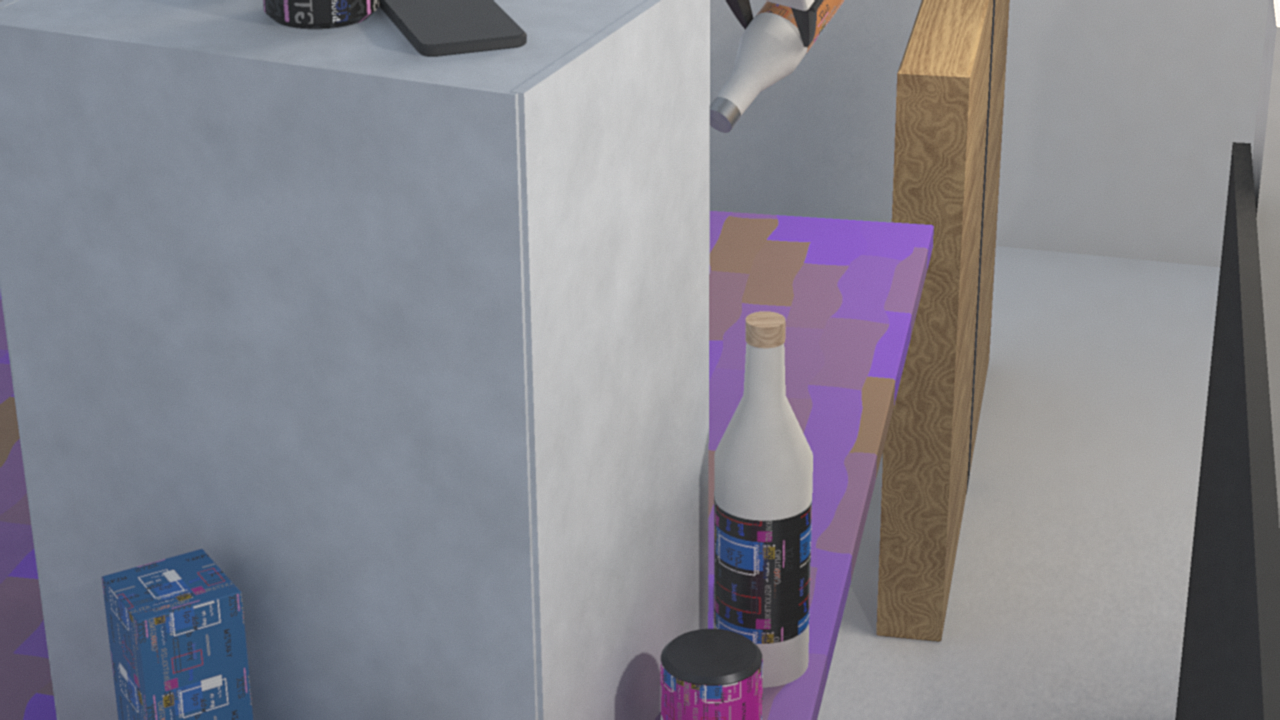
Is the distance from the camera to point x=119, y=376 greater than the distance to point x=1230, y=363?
no
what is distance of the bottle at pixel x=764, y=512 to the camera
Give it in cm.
approximately 185 centimeters
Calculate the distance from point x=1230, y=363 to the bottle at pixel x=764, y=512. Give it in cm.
approximately 75 centimeters
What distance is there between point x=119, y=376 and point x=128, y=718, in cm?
approximately 24 centimeters
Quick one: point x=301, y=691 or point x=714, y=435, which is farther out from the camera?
point x=714, y=435
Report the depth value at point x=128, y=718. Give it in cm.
approximately 170 centimeters
